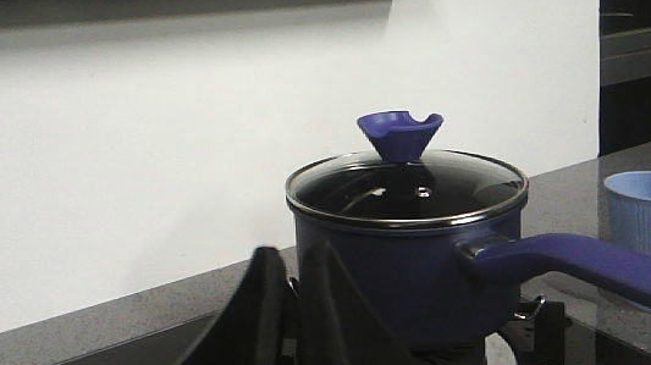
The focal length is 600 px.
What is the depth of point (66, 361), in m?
0.496
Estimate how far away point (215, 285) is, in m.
0.614
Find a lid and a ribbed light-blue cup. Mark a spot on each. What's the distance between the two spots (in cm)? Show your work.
Lid: at (443, 188), depth ≈ 40.0 cm
Ribbed light-blue cup: at (633, 233), depth ≈ 50.5 cm
Offset in the image plane ≈ 19.0 cm
Depth offset = 50.5 - 40.0 = 10.5 cm
Straight-line distance = sqrt(offset in the image plane^2 + depth offset^2) = sqrt(19.0^2 + 10.5^2) = 21.7 cm
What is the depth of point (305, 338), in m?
0.084
